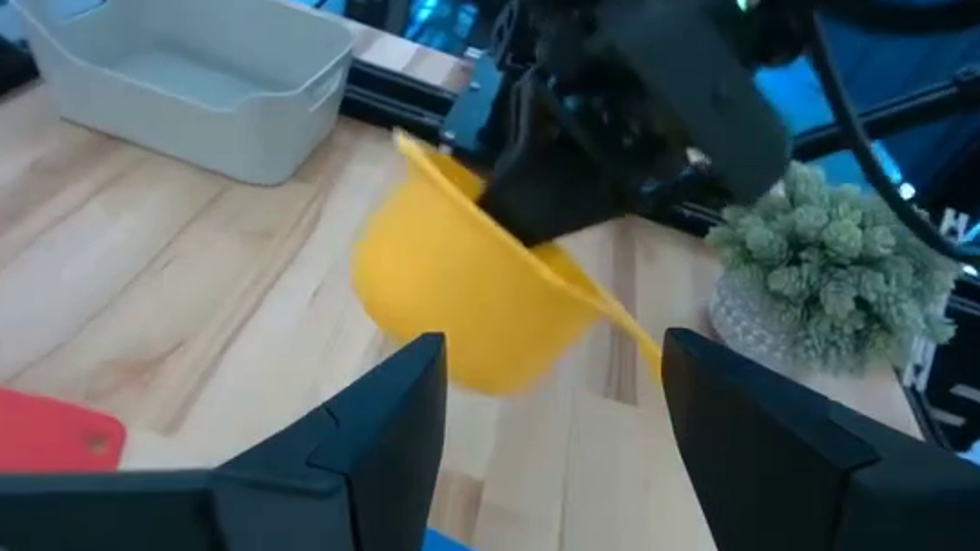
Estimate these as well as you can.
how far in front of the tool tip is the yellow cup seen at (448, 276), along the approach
0.075 metres
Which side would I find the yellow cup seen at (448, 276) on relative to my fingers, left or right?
Left
